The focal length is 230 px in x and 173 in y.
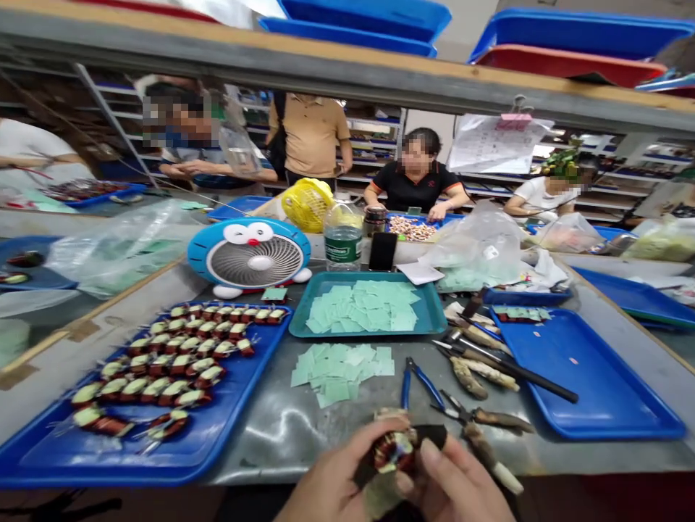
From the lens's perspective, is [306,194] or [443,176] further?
[443,176]

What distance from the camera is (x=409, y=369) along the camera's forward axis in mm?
438

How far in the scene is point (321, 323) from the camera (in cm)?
54.2

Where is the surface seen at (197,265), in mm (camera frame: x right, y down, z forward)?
(-295, 11, 547)

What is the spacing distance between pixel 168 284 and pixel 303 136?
55.31 inches

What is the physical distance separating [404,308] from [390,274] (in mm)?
148

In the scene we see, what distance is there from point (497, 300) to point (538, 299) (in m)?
0.13

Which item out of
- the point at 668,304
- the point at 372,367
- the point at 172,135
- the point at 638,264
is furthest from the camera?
the point at 172,135

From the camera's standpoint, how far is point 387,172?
124.1cm

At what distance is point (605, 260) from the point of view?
24.96 inches

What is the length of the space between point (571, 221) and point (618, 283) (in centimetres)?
35.9

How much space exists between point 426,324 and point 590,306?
44.9 cm

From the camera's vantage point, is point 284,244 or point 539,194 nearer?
point 284,244

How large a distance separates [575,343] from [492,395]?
11.75 inches

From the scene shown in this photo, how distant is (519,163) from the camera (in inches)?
12.11

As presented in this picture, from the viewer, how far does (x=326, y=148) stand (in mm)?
1567

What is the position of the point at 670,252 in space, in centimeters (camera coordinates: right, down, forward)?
(115.4, -4.0, 59.3)

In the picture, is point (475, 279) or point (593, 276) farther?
point (593, 276)

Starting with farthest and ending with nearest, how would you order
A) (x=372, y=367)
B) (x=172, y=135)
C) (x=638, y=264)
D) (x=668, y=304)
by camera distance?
(x=172, y=135) → (x=638, y=264) → (x=668, y=304) → (x=372, y=367)

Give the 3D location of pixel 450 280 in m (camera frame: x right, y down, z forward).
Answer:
(0.286, 0.072, 0.590)

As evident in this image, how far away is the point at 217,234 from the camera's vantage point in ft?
1.71

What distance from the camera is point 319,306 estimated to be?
588mm

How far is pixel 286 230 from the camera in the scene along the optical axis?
57.2 cm
